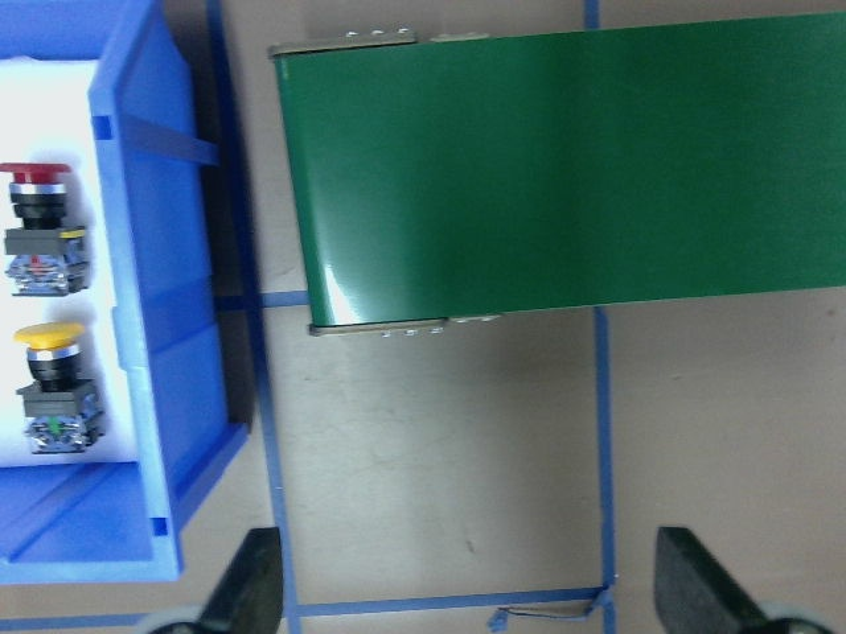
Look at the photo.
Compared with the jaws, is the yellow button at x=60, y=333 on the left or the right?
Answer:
Left.
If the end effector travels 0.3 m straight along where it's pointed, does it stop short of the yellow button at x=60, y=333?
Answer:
No.
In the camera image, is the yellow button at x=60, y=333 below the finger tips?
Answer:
No.
